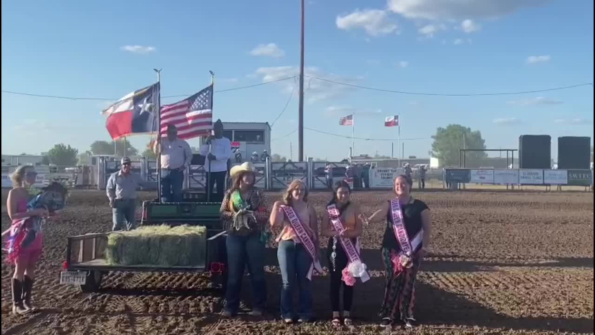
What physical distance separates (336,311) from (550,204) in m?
19.2

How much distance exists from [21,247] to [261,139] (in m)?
22.4

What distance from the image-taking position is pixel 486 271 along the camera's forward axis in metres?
9.85

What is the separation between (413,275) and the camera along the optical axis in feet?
21.5

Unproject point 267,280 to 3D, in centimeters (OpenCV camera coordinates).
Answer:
(-50, 185, 923)

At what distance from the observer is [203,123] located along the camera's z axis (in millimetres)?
10438

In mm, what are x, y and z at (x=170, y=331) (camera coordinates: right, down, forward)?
(-1406, 1824, 6277)

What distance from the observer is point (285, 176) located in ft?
99.3

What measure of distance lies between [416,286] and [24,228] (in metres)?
5.55

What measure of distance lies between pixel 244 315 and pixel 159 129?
166 inches

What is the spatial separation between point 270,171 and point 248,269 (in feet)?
73.4

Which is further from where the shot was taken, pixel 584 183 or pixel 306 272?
pixel 584 183

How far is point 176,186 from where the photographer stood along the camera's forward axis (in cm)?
991

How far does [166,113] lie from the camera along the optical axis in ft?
33.8

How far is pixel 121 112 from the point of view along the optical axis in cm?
1029

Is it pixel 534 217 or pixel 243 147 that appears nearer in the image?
pixel 534 217

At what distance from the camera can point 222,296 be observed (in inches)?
314

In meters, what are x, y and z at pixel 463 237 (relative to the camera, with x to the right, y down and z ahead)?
(4.16, 1.75, 14.21)

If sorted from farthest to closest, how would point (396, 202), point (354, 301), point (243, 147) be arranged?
point (243, 147) → point (354, 301) → point (396, 202)

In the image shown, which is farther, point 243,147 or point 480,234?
point 243,147

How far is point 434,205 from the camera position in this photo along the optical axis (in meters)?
22.4

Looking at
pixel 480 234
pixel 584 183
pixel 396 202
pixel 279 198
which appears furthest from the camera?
pixel 584 183

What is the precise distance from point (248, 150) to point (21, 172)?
2247 centimetres
